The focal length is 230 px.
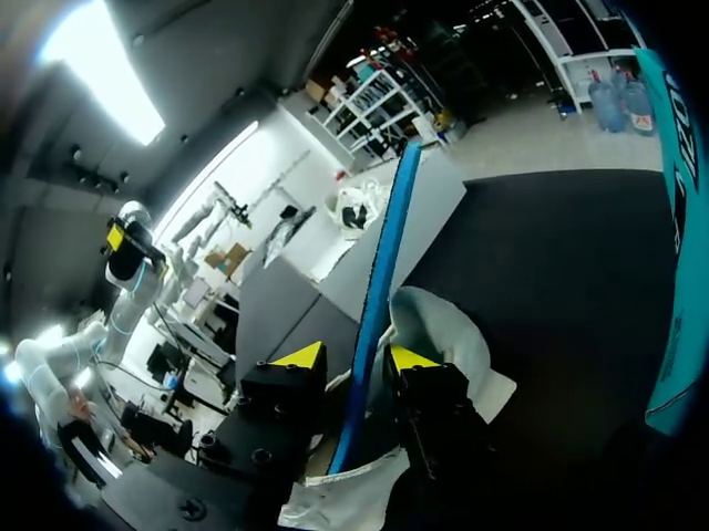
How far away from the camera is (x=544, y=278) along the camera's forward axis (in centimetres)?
17.3

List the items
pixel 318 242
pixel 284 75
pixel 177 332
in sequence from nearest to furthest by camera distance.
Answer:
pixel 318 242 → pixel 177 332 → pixel 284 75

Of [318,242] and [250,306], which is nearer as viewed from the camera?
[318,242]

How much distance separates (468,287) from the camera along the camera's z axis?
9.58 inches

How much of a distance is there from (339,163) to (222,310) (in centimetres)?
381.4

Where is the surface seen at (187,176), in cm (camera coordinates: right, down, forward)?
(-335.5, -168.3, 356.1)

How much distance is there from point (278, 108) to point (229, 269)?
3.44 meters

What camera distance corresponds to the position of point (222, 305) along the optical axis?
3.88m

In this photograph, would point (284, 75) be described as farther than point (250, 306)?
Yes

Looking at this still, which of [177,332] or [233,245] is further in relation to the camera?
[233,245]

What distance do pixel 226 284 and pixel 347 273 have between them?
4.44m

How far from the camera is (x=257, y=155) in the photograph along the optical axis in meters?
4.08

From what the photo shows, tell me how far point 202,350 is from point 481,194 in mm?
2276

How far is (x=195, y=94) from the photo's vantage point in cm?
244.1

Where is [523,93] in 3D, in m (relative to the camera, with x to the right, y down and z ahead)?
(2.595, -2.609, 2.224)

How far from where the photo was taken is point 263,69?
3287mm

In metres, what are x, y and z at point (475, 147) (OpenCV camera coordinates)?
(1.380, -1.314, 2.241)

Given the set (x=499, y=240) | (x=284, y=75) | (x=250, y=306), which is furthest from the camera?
(x=284, y=75)

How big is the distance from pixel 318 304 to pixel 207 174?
4693 mm

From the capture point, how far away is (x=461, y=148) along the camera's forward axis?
248.6cm

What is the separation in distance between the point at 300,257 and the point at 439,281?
43.5cm

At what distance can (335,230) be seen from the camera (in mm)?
651

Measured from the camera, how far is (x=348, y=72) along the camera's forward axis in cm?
337.8
